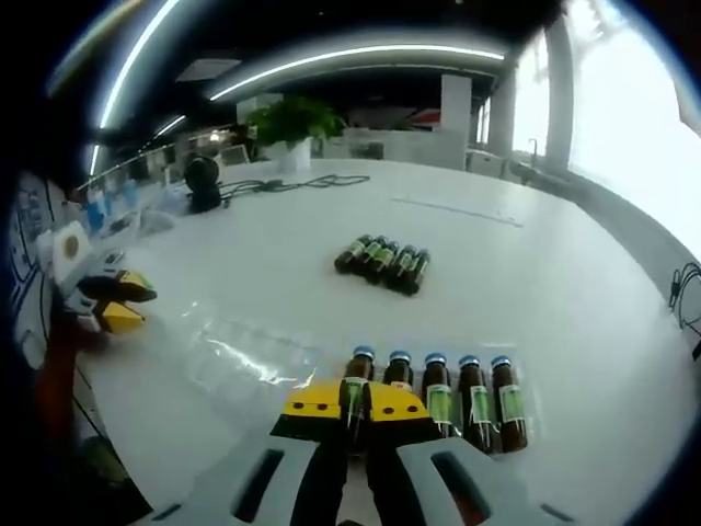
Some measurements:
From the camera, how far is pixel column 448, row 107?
Roughly 361.3 centimetres.
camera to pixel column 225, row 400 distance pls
Roughly 12.0 centimetres.
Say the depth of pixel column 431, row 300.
I'd estimate 21.1 centimetres.
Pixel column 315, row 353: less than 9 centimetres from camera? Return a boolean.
false
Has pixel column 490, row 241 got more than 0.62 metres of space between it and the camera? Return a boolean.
false
